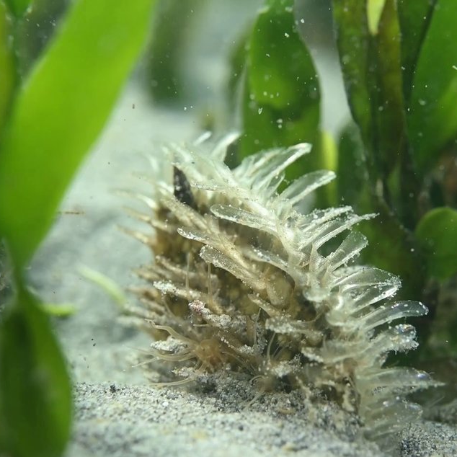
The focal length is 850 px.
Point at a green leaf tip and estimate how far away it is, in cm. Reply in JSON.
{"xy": [446, 241], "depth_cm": 16.8}
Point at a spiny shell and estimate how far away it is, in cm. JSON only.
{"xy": [272, 285], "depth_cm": 14.5}
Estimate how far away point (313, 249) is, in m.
0.142
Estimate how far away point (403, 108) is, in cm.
17.0
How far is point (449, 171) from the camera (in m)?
0.198
